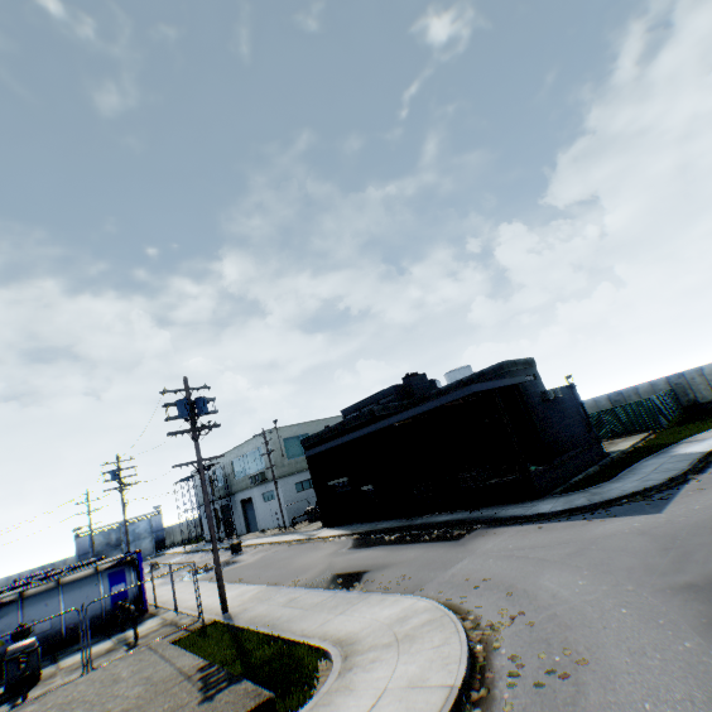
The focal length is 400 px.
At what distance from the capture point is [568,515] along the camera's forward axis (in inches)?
633

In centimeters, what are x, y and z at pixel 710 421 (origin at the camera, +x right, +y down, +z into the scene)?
(2387, 447, 2809)

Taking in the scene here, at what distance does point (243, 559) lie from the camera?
30377 millimetres

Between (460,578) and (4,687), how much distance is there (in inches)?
685

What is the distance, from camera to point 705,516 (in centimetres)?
1183

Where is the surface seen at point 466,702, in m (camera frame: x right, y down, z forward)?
(1.79, 5.71, 6.88)

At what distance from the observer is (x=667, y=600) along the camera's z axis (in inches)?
323

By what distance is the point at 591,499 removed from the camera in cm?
1665

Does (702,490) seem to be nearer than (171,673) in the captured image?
No

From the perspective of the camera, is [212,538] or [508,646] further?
[212,538]

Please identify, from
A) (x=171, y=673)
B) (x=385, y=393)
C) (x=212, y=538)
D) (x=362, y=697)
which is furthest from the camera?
(x=385, y=393)

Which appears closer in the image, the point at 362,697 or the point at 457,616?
the point at 362,697

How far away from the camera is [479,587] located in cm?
1165

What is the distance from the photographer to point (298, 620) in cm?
1279

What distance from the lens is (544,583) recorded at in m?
10.6

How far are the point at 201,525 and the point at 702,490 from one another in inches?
2278

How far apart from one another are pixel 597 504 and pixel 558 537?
330 centimetres

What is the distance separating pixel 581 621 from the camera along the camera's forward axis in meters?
8.35

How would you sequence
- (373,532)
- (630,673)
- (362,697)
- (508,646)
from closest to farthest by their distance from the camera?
(630,673) < (362,697) < (508,646) < (373,532)

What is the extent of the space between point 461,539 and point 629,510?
20.6ft

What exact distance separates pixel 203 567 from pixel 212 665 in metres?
26.1

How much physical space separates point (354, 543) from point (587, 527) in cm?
1345

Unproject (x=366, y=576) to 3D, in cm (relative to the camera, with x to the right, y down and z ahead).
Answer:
(38, 868, 1617)
